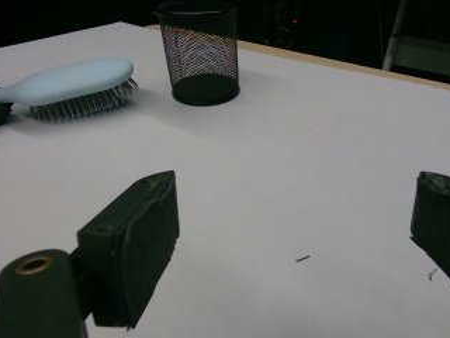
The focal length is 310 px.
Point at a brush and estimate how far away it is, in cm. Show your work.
Location: (76, 89)
Edge pixels: (52, 68), (65, 118)
Span in the image = sqrt((65 - 52)^2 + (118 - 68)^2) = 52 px
Physical span: about 5.6 cm
Distance from the camera = focal length * physical span / span in the image = 310 * 5.6 / 52 = 33.4 cm
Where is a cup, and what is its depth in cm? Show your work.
Location: (198, 33)
Edge pixels: (167, 54), (237, 50)
Span in the image = sqrt((237 - 167)^2 + (54 - 50)^2) = 70 px
Physical span: about 7.5 cm
Distance from the camera = focal length * physical span / span in the image = 310 * 7.5 / 70 = 33.2 cm
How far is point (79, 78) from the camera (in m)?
0.316
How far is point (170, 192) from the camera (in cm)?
8.6
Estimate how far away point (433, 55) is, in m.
1.491
